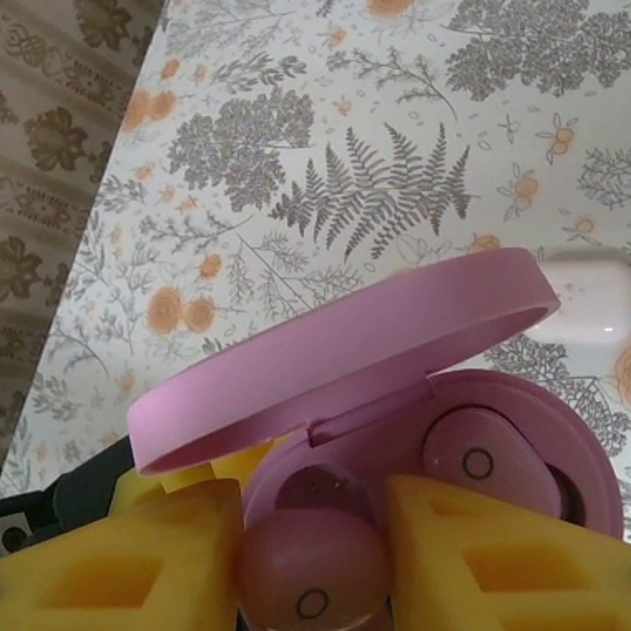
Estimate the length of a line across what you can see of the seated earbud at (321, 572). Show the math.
Physical size ≈ 2.1 cm
Edge pixels: (236, 572), (391, 572)
Apparent size = 391 - 236 = 155 px
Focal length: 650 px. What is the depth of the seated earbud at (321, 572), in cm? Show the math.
Distance from the camera = focal length × physical size / apparent size = 650 × 2.1 / 155 = 8.8 cm
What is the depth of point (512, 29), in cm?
42.2
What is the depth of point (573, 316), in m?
0.33
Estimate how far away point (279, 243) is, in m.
0.48
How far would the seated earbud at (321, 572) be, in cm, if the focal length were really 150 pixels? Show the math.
Distance from the camera = focal length × physical size / apparent size = 150 × 2.1 / 155 = 2.0 cm
